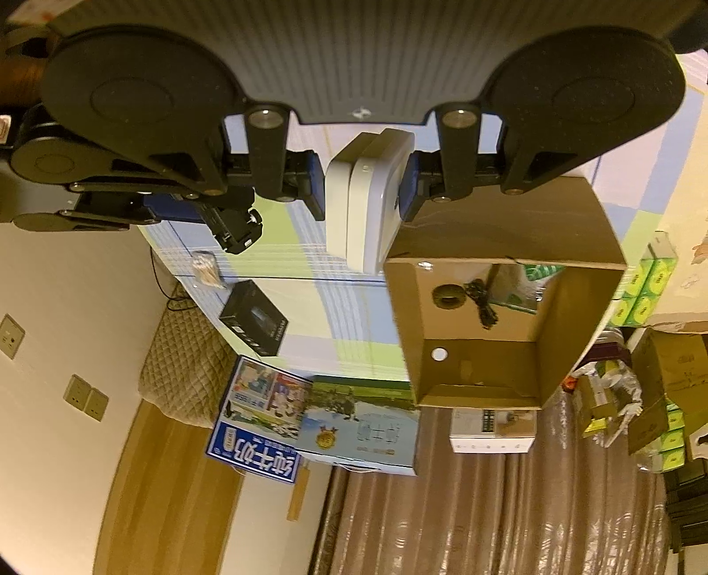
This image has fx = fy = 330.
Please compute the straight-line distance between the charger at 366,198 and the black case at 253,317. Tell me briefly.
They're about 461 millimeters apart.
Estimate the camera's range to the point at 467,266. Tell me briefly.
The point at 467,266 sits about 425 millimeters away.
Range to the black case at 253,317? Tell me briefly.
Close to 540 millimeters.
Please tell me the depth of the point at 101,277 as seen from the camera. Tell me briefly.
Somewhere near 798 millimeters.
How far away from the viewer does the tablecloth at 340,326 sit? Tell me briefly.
I'd estimate 608 millimeters.
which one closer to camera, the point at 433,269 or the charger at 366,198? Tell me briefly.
The charger at 366,198 sits closer.
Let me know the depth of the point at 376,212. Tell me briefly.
129 millimeters, roughly.
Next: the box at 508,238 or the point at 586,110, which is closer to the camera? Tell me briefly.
I'd say the point at 586,110.
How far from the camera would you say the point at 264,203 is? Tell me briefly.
405 millimeters or so.
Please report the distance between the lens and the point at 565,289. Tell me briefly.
It's about 373 millimeters away.
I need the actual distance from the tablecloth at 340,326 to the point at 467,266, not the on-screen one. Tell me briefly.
roughly 276 millimeters
